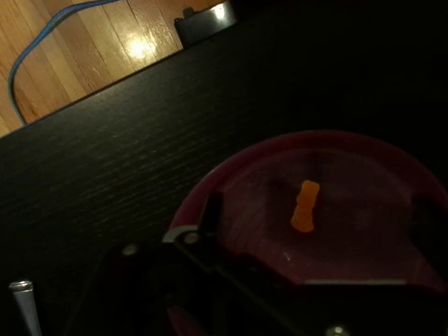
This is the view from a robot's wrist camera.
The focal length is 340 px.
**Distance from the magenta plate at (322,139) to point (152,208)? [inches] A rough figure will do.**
approximately 5 inches

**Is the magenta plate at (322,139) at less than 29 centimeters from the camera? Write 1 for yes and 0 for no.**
1

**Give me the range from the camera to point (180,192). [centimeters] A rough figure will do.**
approximately 22 centimeters

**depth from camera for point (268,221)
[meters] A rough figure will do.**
approximately 0.22 meters

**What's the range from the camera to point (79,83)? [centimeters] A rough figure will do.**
approximately 96 centimeters

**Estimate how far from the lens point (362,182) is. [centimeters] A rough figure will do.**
approximately 21 centimeters

